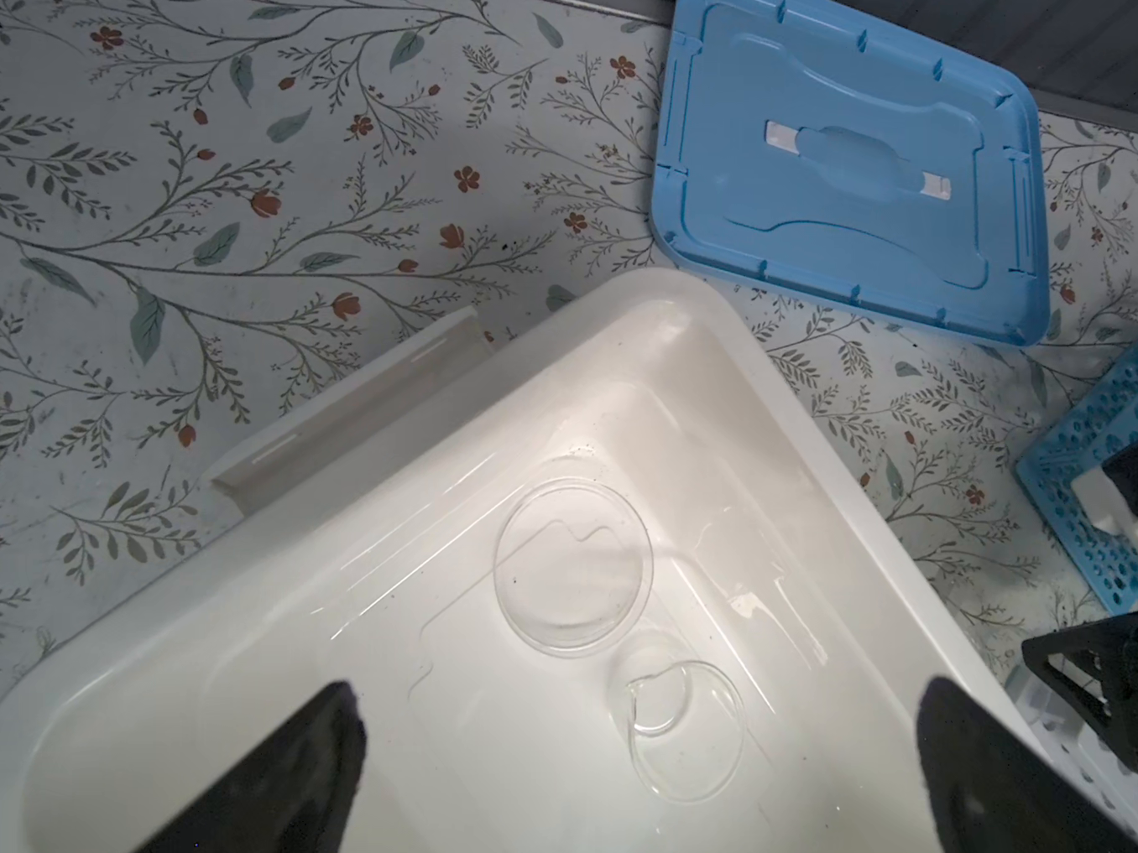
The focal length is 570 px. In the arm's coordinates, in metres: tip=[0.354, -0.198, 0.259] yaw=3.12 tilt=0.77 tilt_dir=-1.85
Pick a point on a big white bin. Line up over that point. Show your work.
Big white bin: at (633, 626)
Where the gripper would land: (526, 607)
Gap right in the picture ≈ 0.062 m
Gap up in the picture ≈ -0.012 m
Picture right, in the arm's axes = (cos(yaw), sin(yaw)) = (cos(3.12), sin(3.12)) = (-1.000, 0.022)
Picture up, in the arm's axes = (-sin(yaw), cos(yaw)) = (-0.022, -1.000)
Move = gap right × picture right + gap up × picture up = 0.062 × (-1.000, 0.022) + (-0.012) × (-0.022, -1.000) = (-0.062, 0.013) m
Goal = tip + move = (0.354, -0.198) + (-0.062, 0.013) = (0.292, -0.185) m
Distance to move = √((-0.062)² + 0.013²) = 0.063 m
Lined up before the move (within 0.02 m)? 0.063 ≥ 0.02, so no
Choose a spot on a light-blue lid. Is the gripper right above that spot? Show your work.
Light-blue lid: at (851, 169)
Where the gripper would land: (526, 607)
Gap right in the picture ≈ 0.237 m
Gap up in the picture ≈ 0.301 m
Picture right, in the arm's axes = (cos(yaw), sin(yaw)) = (cos(3.12), sin(3.12)) = (-1.000, 0.022)
Picture up, in the arm's axes = (-sin(yaw), cos(yaw)) = (-0.022, -1.000)
Move = gap right × picture right + gap up × picture up = 0.237 × (-1.000, 0.022) + 0.301 × (-0.022, -1.000) = (-0.244, -0.296) m
Goal = tip + move = (0.354, -0.198) + (-0.244, -0.296) = (0.110, -0.494) m
Distance to move = √((-0.244)² + (-0.296)²) = 0.384 m
Lined up (within 0.02 m)? 0.384 ≥ 0.02, so no
